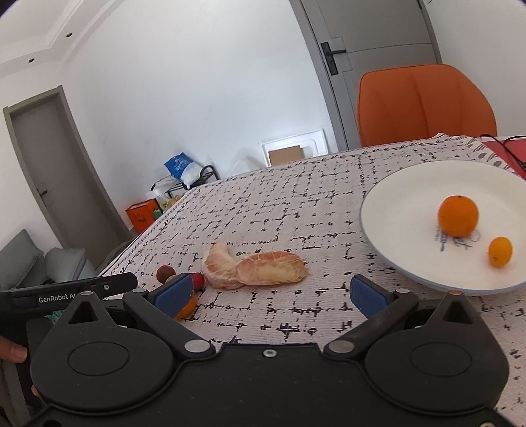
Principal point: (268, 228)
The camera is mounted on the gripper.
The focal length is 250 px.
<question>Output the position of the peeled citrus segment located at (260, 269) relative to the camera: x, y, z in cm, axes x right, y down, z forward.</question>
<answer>(-0.9, 5.0, 23.4)</answer>
